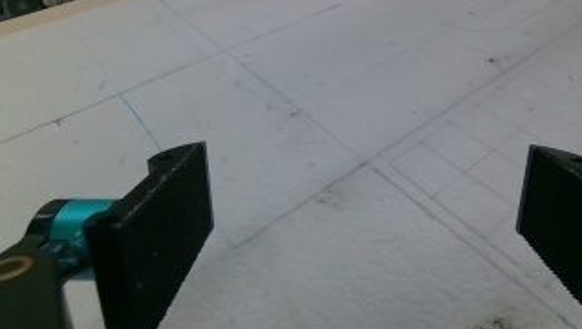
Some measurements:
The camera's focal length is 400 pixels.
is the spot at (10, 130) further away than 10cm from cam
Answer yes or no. yes
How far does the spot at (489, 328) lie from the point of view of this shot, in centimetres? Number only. 11.7
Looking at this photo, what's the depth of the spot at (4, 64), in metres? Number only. 0.265
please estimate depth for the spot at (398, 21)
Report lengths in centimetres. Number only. 25.6
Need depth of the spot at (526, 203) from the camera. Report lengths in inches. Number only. 3.6
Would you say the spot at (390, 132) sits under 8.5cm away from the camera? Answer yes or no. no
